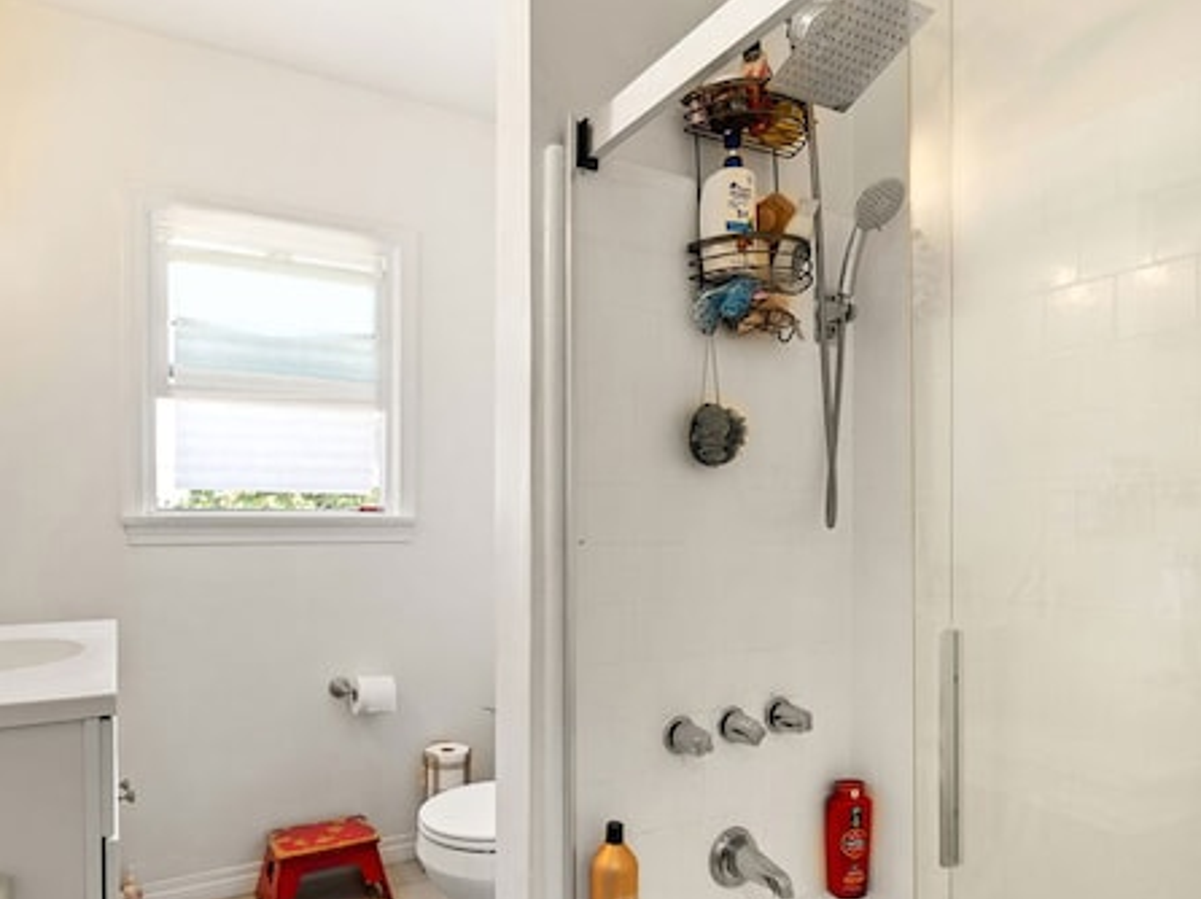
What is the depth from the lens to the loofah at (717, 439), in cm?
155.1
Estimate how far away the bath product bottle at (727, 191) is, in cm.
152.0
